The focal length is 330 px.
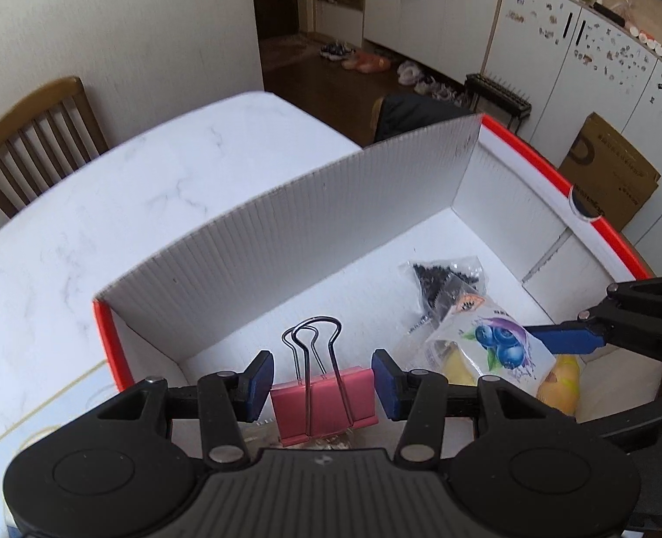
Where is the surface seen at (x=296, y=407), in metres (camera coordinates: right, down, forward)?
(-0.015, 0.062, 0.137)

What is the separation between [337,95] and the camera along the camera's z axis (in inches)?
70.69

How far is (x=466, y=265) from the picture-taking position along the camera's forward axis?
0.241 m

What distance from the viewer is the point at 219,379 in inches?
3.82

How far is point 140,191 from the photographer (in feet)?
1.023

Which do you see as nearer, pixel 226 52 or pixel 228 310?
pixel 228 310

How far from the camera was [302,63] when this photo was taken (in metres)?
2.070

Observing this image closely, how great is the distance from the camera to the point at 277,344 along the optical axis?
0.226m

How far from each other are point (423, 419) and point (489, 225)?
0.774ft

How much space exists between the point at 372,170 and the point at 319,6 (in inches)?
112.29

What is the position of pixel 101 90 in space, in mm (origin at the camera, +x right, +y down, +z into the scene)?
(-693, -555, 701)

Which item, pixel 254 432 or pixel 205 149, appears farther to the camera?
pixel 205 149

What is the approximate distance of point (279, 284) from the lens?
0.723ft

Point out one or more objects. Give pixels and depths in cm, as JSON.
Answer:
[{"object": "pink binder clip", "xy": [324, 404], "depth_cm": 13.8}, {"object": "white marble table", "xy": [108, 199], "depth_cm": 30.6}, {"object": "red-and-white box", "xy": [282, 234], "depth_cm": 18.4}]

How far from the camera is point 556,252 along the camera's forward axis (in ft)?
0.679

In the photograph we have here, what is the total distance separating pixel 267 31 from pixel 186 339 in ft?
9.616

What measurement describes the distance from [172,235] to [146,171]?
0.118 meters
